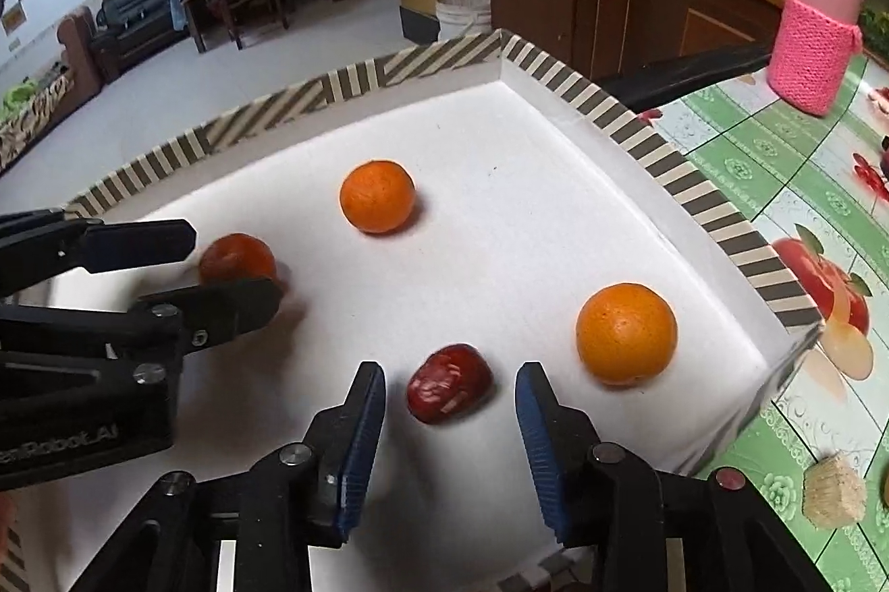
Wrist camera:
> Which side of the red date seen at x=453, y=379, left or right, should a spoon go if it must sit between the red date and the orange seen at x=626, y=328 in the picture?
right
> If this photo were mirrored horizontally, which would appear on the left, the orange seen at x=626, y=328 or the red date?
the orange
